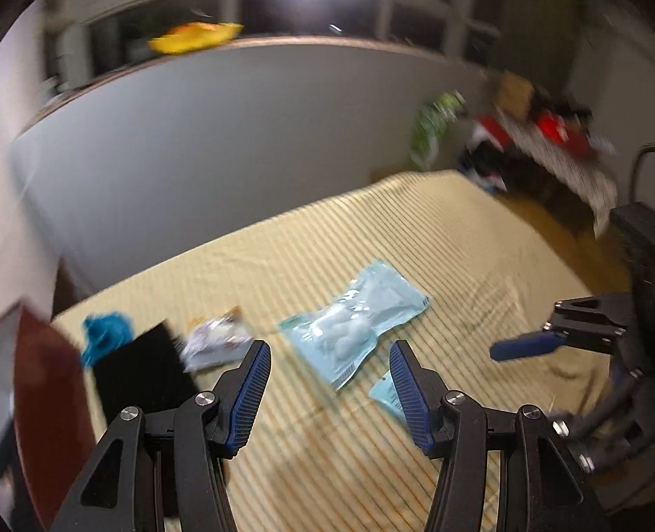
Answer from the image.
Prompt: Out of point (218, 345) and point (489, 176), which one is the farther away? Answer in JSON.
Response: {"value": "point (489, 176)"}

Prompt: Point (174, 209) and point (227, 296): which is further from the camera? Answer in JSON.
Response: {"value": "point (174, 209)"}

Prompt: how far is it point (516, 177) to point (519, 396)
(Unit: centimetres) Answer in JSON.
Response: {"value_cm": 100.4}

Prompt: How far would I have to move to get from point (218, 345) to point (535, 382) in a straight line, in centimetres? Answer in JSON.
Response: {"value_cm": 30.3}

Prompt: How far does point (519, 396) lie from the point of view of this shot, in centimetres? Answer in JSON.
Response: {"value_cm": 18.9}

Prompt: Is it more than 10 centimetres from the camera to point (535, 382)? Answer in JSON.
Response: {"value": true}

